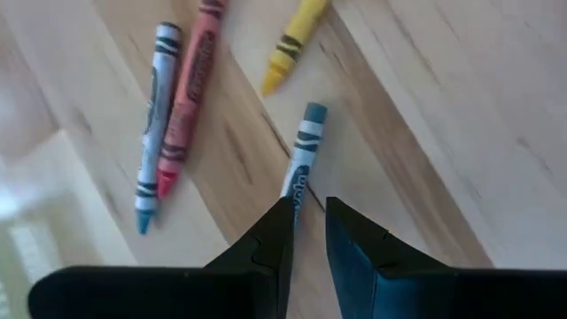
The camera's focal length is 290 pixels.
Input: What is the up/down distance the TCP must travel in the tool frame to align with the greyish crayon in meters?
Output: Shift 0.019 m up to line up.
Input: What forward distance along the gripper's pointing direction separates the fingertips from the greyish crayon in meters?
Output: Roughly 0.007 m ahead of the tips.
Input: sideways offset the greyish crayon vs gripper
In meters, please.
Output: That's 0.004 m to the left.
